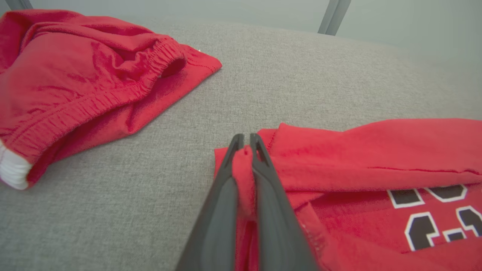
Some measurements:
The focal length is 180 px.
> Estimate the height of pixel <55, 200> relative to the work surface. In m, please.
0.000
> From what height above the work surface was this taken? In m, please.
0.129
